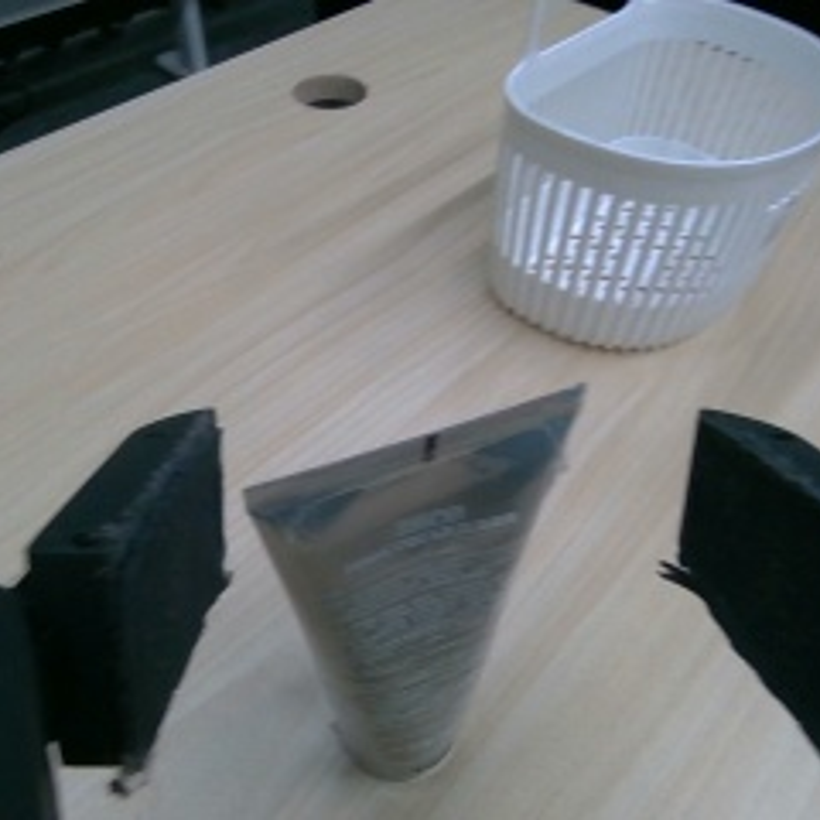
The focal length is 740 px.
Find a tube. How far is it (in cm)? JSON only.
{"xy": [391, 527], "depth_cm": 13.1}
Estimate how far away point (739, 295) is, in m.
0.347
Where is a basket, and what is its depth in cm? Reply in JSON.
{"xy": [678, 111], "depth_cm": 39.1}
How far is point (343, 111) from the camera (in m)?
0.477
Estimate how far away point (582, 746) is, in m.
0.230
